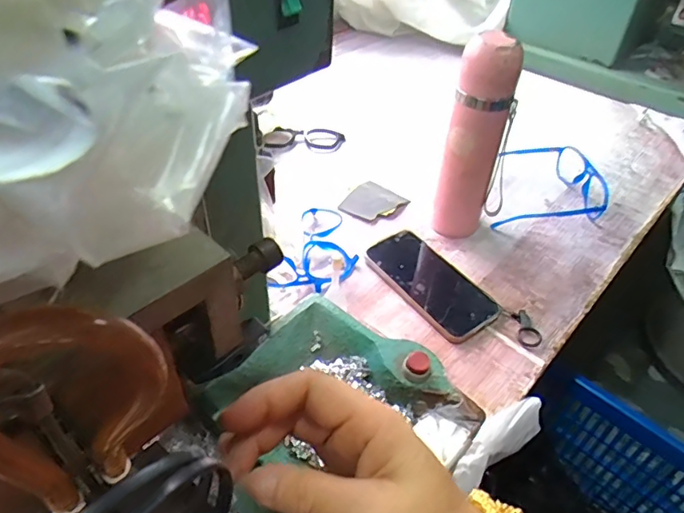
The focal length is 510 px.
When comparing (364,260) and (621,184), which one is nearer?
(364,260)

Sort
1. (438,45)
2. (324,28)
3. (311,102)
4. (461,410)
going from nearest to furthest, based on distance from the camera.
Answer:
(324,28) → (461,410) → (438,45) → (311,102)

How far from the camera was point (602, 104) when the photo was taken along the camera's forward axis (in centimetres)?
100.2

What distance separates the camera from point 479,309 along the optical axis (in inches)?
21.96

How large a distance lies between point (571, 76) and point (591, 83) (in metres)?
0.051

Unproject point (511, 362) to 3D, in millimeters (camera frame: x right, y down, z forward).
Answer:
(174, 109, 521)

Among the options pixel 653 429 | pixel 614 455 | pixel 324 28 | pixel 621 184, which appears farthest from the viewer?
pixel 614 455

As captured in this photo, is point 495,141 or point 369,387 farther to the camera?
point 495,141

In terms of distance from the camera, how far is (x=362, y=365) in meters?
0.436

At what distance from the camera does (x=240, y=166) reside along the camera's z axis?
34.3cm

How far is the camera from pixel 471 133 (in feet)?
1.860

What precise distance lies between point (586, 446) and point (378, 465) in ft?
3.001

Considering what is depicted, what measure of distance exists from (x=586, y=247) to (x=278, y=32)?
54.9cm

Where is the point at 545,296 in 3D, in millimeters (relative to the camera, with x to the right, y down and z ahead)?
(235, 47, 587)

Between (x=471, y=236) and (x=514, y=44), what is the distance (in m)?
0.244

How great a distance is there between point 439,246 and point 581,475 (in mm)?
697

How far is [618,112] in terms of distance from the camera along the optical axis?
0.969m

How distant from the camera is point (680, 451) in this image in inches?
32.35

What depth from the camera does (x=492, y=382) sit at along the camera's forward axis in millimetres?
503

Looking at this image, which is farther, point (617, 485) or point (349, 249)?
point (617, 485)

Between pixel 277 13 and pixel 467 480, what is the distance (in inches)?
15.23

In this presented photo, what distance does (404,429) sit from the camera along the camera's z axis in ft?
0.783

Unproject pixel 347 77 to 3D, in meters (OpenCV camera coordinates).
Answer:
(0.015, -0.447, 1.273)
